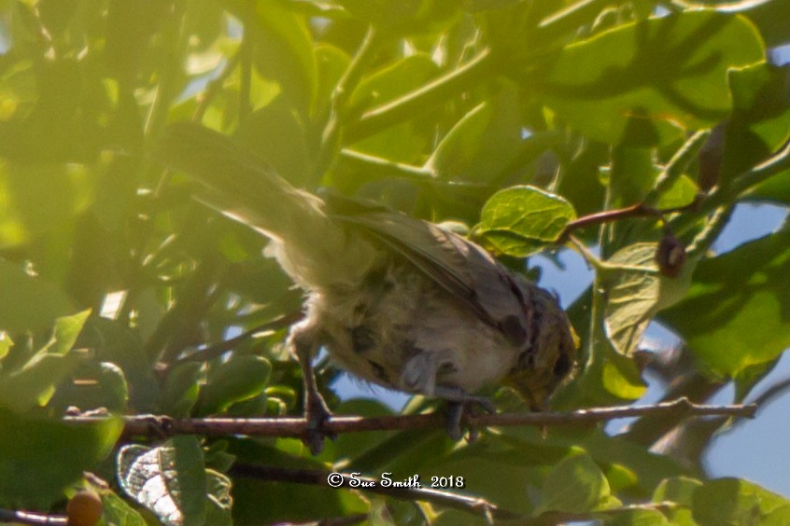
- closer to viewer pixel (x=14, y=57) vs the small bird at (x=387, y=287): Pixel (x=14, y=57)
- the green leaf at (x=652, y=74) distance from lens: 29 centimeters
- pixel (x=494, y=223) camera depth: 29 centimeters
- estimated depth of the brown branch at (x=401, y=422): 27 centimeters
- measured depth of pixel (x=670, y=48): 28 centimeters
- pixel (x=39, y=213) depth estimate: 22 centimeters
